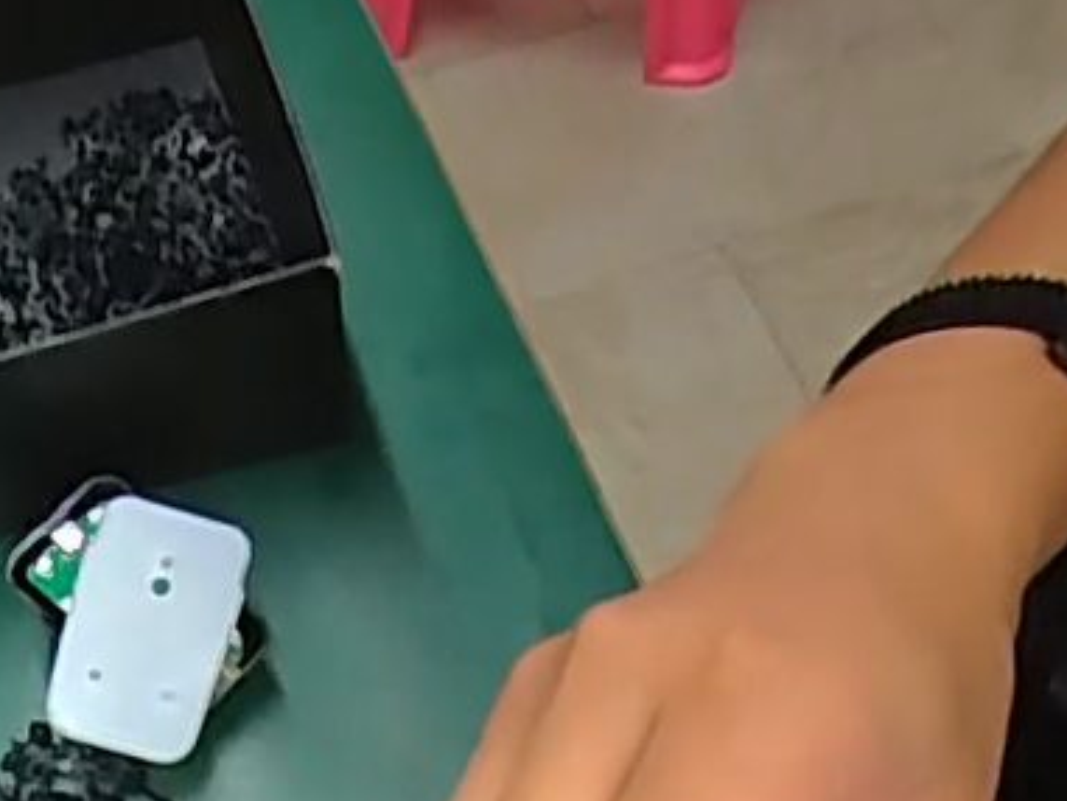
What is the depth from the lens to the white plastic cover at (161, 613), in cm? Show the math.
Edge pixels: (184, 509), (112, 752)
Real size parallel to the image plane ≈ 7.0 cm
Size in pixels = √((184 − 112)² + (752 − 509)²) = 253 px
Focal length ≈ 1570 px
Distance from the camera = focal length × real size ÷ size in pixels = 1570 × 7.0 ÷ 253 = 43.4 cm
